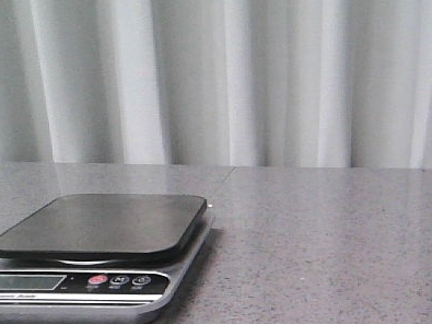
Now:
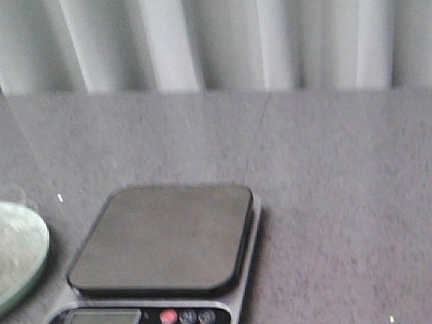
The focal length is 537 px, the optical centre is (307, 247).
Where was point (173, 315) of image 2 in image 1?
[103, 278]
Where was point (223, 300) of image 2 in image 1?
[162, 270]
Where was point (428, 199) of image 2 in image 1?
[385, 227]
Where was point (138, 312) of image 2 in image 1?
[63, 276]
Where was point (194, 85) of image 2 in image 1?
[161, 161]
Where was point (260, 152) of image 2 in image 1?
[220, 198]
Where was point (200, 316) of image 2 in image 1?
[134, 279]
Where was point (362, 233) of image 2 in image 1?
[318, 245]
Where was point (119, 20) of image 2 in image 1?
[96, 99]
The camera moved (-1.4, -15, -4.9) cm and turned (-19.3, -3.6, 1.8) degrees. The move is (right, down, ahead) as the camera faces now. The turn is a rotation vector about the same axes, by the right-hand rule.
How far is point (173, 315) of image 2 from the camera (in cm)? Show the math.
In image 1: (103, 278)
Lens distortion: small
Corrected for the turn = (103, 278) rotated by (19.3, 3.6, -1.8) degrees = (133, 101)
Shift in y = 101 - 315 = -214 px
Pixels from centre = 101 - 247 = -146 px
Depth = (focal length · move down - pixels from centre · move ahead) / shift = (537 · (-15) - (-146) · (-4.9)) / (-214) = (-8055 - 715.4) / (-214) = -8770.4 / (-214) = 41.0 cm
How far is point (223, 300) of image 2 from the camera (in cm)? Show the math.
In image 1: (162, 270)
Lens distortion: small
Corrected for the turn = (162, 270) rotated by (19.3, 3.6, -1.8) degrees = (191, 90)
Shift in y = 90 - 300 = -210 px
Pixels from centre = 90 - 247 = -157 px
Depth = (focal length · move down - pixels from centre · move ahead) / shift = (537 · (-15) - (-157) · (-4.9)) / (-210) = (-8055 - 769.3) / (-210) = -8824.3 / (-210) = 42.0 cm
